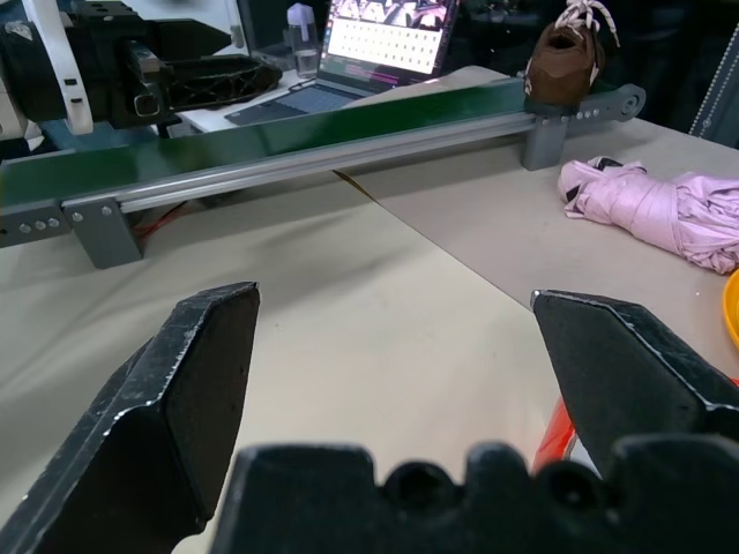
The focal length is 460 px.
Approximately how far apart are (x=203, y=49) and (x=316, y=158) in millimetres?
120

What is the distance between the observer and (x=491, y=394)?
293mm

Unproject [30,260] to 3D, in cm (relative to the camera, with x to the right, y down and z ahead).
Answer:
(-31.6, -1.3, 42.9)

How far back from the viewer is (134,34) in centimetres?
25.4

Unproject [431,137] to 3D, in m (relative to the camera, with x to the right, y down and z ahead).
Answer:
(0.060, -0.124, 0.416)

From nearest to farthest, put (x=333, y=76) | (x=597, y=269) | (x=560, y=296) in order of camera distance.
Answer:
(x=560, y=296)
(x=597, y=269)
(x=333, y=76)

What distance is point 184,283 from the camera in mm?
397

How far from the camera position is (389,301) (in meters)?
0.368

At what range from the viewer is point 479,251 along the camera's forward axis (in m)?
0.412

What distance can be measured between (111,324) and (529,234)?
36.8 centimetres

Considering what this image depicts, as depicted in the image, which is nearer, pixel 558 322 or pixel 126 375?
pixel 126 375

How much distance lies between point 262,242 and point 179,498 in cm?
38.3

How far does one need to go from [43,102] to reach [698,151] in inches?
24.78

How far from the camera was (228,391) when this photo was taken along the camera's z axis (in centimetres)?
8.0

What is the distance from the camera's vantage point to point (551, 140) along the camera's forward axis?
0.484 m

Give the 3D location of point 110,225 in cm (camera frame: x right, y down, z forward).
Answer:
(-21.2, -4.0, 37.9)

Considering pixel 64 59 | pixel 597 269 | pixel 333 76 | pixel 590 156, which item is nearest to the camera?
pixel 64 59

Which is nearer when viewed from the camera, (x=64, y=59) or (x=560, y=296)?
(x=560, y=296)

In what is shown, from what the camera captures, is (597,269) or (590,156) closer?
(597,269)

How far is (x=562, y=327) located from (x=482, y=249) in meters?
0.329

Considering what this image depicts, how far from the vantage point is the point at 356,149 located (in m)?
0.399

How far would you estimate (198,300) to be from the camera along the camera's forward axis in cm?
7.8

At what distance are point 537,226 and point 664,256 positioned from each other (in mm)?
107
